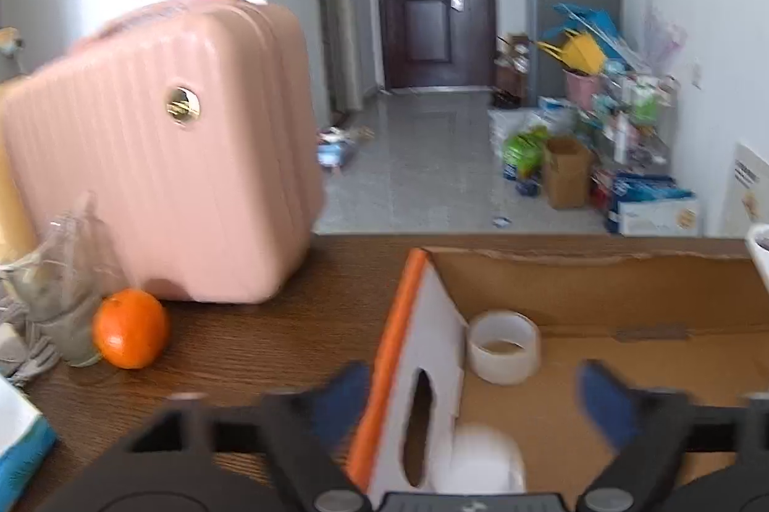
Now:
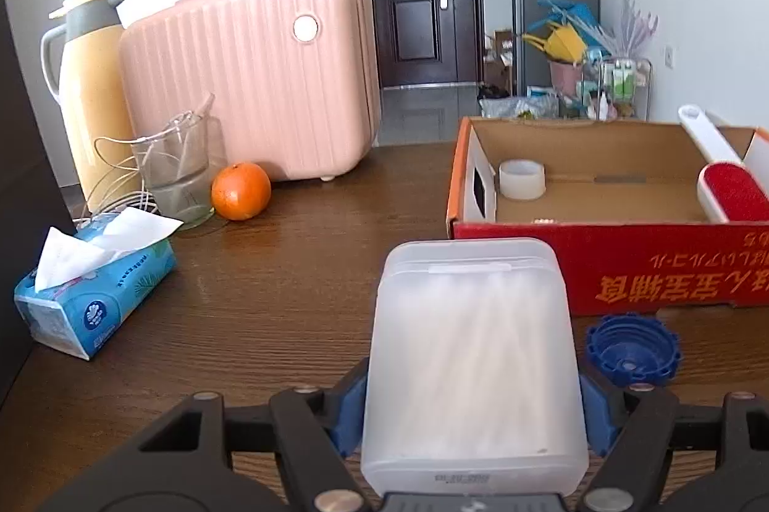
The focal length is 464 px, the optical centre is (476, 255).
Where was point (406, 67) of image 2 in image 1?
[417, 68]
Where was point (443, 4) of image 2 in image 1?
[455, 4]
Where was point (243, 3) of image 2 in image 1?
[105, 70]
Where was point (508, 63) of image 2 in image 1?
[521, 69]
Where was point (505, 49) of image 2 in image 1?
[519, 53]
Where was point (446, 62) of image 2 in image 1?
[458, 65]
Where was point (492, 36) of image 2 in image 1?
[506, 39]
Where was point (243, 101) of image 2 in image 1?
[125, 203]
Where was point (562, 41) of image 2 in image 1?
[579, 51]
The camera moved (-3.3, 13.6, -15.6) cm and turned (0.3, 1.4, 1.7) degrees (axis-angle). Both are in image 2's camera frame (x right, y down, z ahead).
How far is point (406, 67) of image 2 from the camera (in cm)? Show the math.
In image 1: (417, 68)
Lens distortion: too large to triangulate
Depth ≈ 449.9 cm
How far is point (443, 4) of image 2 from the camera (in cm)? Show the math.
In image 1: (455, 4)
Lens distortion: too large to triangulate
Depth ≈ 414.6 cm
